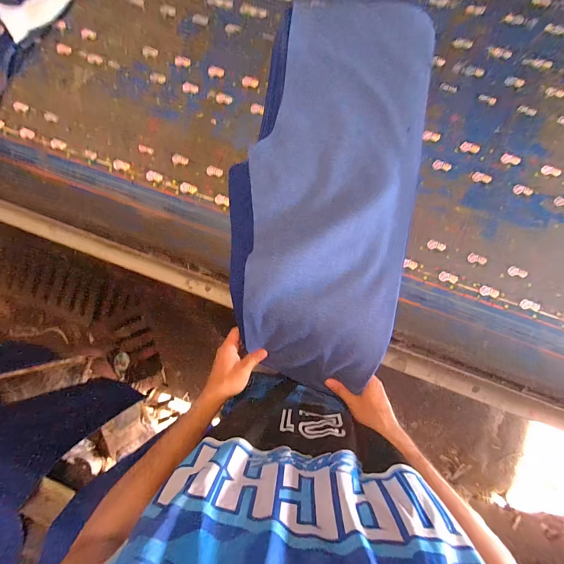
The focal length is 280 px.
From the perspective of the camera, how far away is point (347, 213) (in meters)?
0.480

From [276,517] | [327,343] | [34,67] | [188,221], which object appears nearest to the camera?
[276,517]

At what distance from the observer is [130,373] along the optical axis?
5.133ft

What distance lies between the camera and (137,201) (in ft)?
2.014

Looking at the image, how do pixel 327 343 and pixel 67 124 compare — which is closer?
pixel 327 343

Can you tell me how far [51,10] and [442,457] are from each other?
6.959 feet

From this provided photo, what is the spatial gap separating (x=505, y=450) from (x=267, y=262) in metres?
1.682

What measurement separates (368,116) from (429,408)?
1.403 m

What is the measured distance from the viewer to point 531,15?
57.6cm

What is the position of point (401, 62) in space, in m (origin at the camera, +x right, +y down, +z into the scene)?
(0.222, -0.405, 0.526)

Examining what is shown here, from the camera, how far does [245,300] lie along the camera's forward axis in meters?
0.465

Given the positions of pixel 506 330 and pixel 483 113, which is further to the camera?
pixel 483 113

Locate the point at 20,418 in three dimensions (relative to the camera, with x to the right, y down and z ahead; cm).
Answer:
(-76.2, 40.1, 83.0)

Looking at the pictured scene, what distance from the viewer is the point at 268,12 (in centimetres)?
62.2

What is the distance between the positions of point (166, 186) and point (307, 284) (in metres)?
0.365

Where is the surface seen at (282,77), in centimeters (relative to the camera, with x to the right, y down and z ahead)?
(0.2, -39.1, 55.1)

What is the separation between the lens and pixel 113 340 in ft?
5.212

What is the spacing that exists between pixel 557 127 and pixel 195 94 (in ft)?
2.389

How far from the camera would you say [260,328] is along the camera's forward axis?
479 mm

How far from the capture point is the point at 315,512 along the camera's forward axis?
0.256 metres

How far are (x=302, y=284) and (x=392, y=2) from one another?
616 mm

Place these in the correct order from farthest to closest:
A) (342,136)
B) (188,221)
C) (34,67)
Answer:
1. (34,67)
2. (188,221)
3. (342,136)

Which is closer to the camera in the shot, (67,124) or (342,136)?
(342,136)
